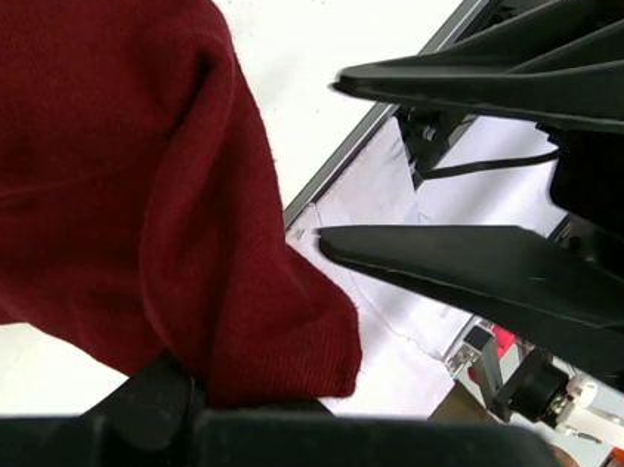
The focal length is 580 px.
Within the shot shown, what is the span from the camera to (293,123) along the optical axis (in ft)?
1.188

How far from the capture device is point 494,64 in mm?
156

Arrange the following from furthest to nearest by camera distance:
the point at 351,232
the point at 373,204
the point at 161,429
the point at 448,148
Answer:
1. the point at 448,148
2. the point at 373,204
3. the point at 351,232
4. the point at 161,429

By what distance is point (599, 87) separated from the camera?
0.406 ft

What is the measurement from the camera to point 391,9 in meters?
0.380

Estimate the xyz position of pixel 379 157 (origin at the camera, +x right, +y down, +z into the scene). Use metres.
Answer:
(0.049, -0.057, 0.446)

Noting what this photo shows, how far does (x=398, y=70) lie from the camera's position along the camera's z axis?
0.460 feet

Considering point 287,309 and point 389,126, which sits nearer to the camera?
point 287,309

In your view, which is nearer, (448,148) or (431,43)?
(431,43)

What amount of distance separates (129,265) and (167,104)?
40mm

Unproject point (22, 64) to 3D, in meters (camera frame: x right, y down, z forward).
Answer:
(-0.053, -0.031, 0.102)

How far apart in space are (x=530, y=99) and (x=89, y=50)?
9.0cm

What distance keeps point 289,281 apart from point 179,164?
2.9 cm

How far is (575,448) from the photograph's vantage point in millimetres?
1116

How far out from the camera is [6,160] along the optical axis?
106 millimetres

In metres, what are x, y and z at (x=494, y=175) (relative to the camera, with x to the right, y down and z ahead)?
(0.192, -0.061, 0.641)

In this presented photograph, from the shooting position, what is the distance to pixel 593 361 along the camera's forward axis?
143 mm

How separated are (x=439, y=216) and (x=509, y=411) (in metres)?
0.608

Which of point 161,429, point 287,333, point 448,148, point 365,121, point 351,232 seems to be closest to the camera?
point 161,429

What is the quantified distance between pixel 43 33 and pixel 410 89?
7.7cm

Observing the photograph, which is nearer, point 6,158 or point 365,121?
point 6,158

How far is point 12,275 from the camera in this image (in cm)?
14.4

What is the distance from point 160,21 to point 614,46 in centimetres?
10.6
